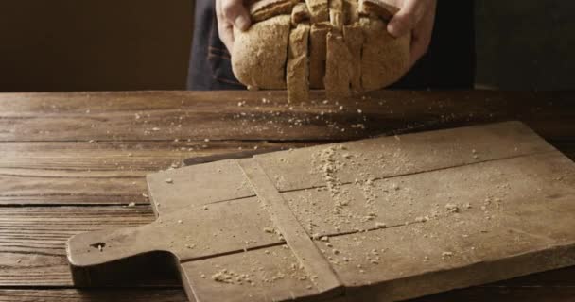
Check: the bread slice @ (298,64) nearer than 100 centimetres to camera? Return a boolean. False
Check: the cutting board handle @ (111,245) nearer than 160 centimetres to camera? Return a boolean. True
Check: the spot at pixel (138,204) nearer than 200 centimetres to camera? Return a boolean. True
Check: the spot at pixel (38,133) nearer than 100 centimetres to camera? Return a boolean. False
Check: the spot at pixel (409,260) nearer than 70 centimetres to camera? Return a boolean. False
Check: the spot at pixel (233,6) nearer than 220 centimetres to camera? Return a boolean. True
